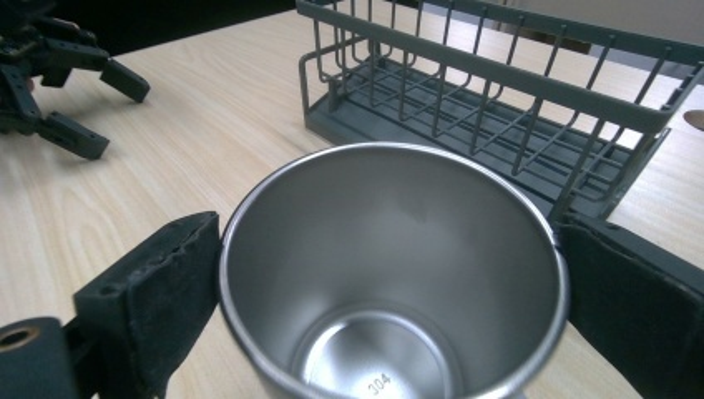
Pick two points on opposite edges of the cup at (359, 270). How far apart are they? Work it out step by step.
Actual span ≈ 7.7 cm
Edge pixels: (220, 270), (567, 270)
Span in the image = 567 - 220 = 347 px
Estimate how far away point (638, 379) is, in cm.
6.8
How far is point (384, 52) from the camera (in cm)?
44.9
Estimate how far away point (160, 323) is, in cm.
6.4
